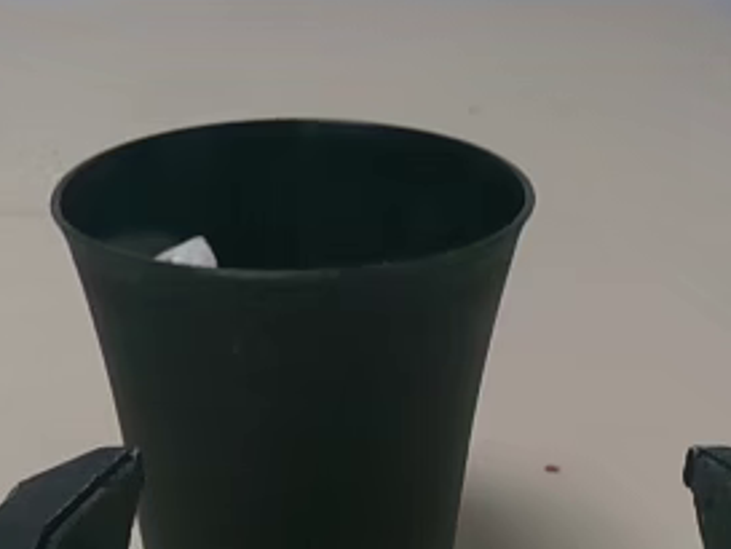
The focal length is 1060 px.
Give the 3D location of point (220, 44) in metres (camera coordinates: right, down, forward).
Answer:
(-0.125, -0.195, 0.924)

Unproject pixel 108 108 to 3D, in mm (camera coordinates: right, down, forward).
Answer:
(-174, -111, 720)

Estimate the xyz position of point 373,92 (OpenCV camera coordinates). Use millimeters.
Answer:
(5, -128, 776)

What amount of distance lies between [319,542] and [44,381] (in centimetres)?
21.5

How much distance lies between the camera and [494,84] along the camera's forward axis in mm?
805

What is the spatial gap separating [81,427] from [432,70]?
1.822 ft

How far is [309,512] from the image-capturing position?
18.5cm

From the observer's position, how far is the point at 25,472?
319 mm

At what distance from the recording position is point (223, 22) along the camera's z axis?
3.280 feet

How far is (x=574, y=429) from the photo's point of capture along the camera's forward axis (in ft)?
1.17

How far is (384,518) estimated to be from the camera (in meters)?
0.19

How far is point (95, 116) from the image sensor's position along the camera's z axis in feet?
2.29

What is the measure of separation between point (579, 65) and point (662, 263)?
407 mm

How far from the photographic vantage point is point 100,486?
108mm

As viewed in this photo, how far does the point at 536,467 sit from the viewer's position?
0.33m
